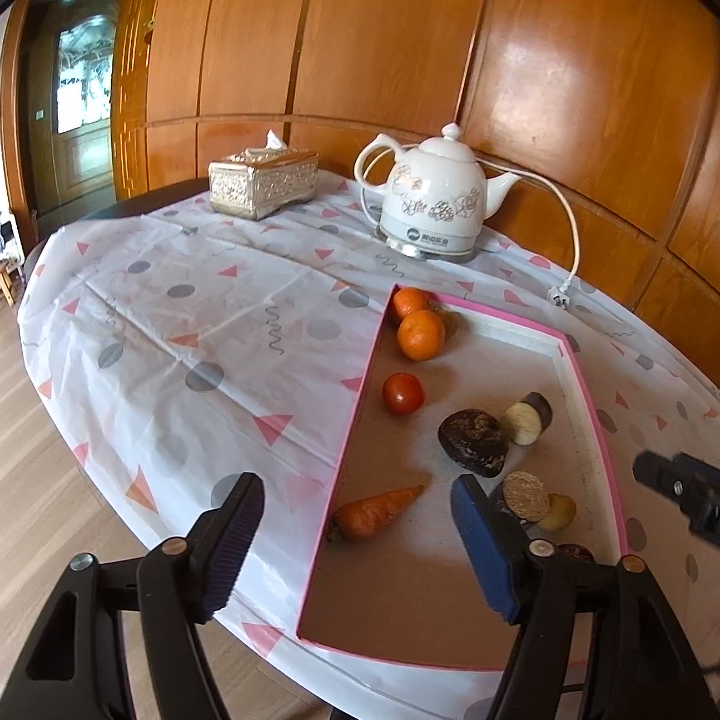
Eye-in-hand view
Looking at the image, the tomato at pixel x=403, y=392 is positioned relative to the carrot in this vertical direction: up.
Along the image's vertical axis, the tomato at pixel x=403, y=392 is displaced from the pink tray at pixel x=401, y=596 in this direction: up.
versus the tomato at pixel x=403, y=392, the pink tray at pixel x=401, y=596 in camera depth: closer
